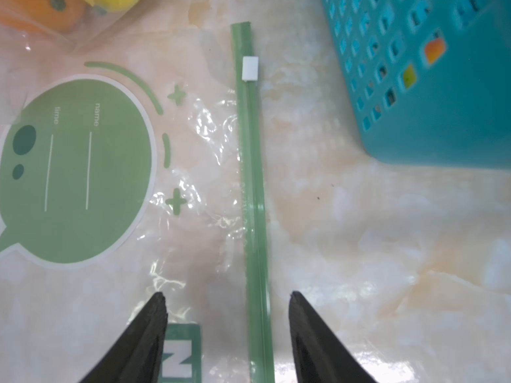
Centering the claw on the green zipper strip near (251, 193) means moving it 13 millimetres right and 25 millimetres up.
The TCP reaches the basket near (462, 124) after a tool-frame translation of 62 millimetres right, 74 millimetres up and 4 millimetres back.
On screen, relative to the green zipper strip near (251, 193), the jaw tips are lower.
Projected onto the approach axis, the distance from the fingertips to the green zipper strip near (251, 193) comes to 47 millimetres.
